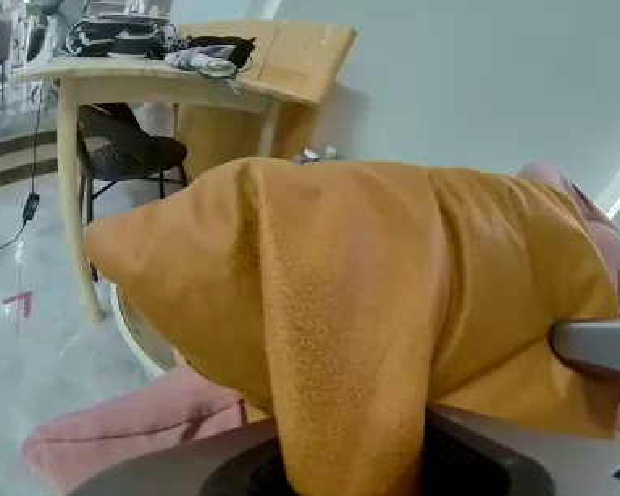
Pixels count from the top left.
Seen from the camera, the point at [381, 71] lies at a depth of 812 mm.
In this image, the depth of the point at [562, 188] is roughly 248 mm.
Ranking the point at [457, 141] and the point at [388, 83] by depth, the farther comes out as the point at [388, 83].
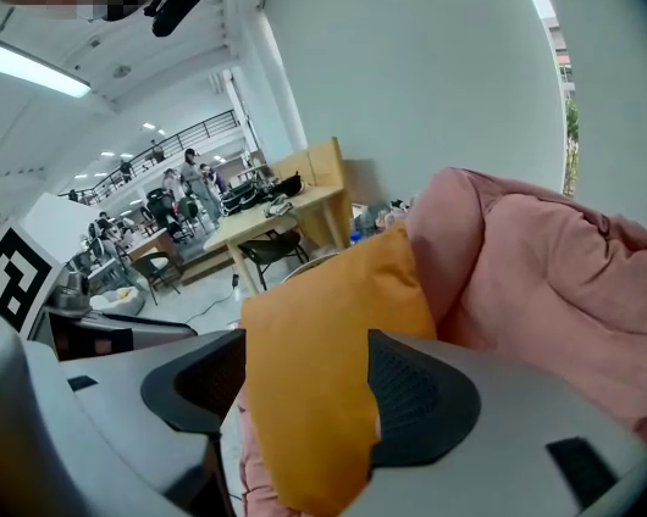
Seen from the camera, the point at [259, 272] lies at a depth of 1253 mm.
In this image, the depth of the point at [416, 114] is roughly 568 mm.
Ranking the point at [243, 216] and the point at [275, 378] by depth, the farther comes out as the point at [243, 216].
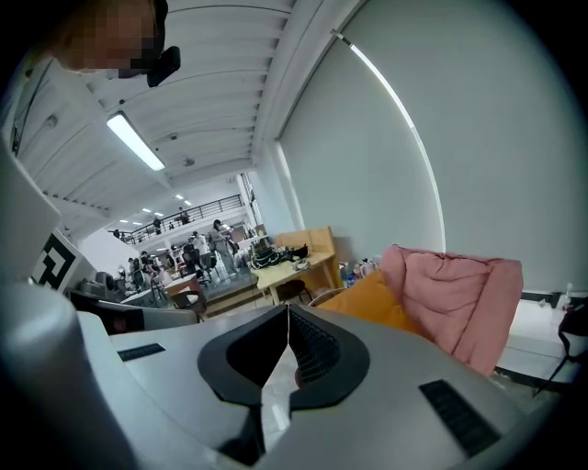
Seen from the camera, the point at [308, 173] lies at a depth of 1609 mm.
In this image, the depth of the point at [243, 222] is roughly 4052 mm.
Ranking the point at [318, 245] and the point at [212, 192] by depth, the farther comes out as the point at [212, 192].
